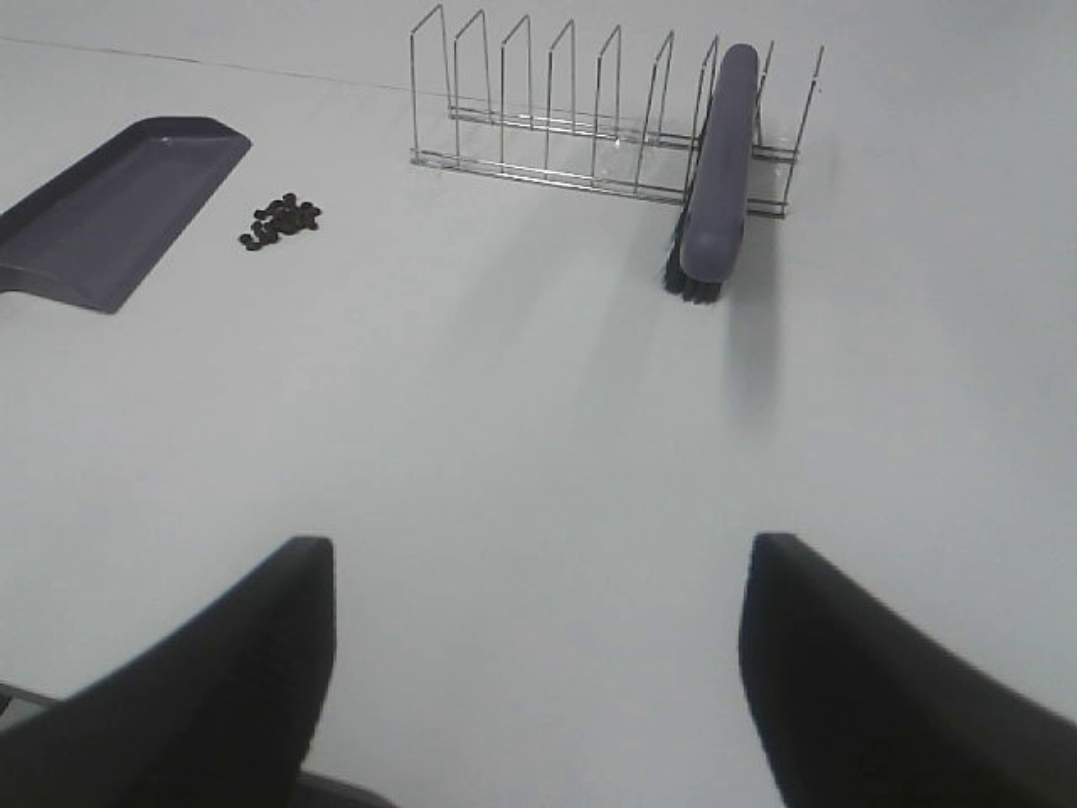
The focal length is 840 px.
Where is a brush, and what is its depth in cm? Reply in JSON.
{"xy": [714, 167], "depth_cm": 47.5}
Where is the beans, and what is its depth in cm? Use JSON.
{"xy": [283, 221], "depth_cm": 61.2}
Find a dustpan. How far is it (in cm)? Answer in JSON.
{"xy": [103, 209], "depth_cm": 61.5}
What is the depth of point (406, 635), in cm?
39.1
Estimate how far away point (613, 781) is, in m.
0.349
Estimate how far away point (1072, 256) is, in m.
0.599
